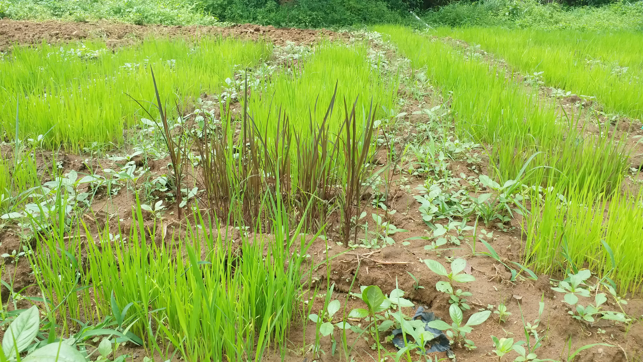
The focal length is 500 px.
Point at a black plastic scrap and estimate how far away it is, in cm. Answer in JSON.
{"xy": [432, 343], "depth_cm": 92.4}
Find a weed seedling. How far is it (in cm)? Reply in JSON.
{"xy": [457, 326], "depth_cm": 92.8}
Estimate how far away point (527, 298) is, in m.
1.051
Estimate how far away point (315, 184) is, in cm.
126.7
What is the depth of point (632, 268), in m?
1.037
